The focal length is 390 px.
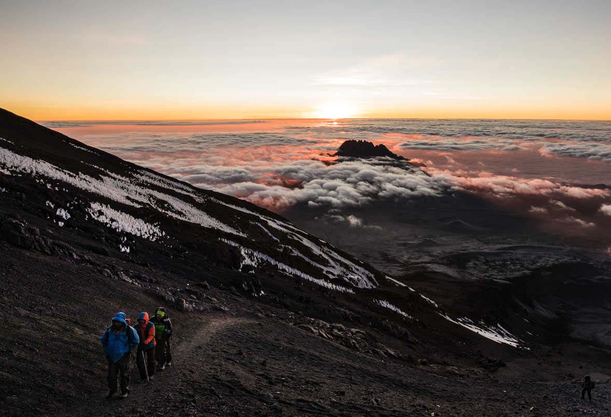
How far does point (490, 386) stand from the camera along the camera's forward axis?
26.7m

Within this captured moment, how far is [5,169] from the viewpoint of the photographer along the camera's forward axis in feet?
117

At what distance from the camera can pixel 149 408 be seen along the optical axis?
10370 millimetres

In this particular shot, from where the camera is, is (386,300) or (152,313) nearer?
(152,313)

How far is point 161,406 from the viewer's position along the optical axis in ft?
34.8

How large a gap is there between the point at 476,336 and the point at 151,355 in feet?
179

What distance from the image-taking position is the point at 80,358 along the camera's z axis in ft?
40.3

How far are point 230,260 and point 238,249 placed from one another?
5.00 meters

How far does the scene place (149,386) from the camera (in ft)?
38.2

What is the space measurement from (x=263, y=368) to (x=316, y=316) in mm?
17905

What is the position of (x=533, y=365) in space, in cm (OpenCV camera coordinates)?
(3006, 2072, 5104)

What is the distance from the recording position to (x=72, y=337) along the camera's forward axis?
13.5 meters

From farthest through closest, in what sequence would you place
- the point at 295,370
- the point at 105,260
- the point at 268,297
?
the point at 268,297 > the point at 105,260 > the point at 295,370

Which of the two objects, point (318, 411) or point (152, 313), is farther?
point (152, 313)

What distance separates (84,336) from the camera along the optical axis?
549 inches

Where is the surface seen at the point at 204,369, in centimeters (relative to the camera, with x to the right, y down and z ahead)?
(-369, 586, 1415)

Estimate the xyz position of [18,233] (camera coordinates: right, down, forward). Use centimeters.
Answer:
(-1501, 130, 2039)

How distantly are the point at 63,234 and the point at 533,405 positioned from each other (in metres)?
32.1

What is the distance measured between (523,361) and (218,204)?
5510 cm

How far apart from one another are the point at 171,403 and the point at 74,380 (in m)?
2.90

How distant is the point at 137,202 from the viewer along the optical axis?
49494 mm

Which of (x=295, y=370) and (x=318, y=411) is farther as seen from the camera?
(x=295, y=370)

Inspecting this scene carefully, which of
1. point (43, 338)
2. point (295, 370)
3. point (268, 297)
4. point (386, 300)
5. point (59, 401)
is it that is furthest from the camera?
point (386, 300)
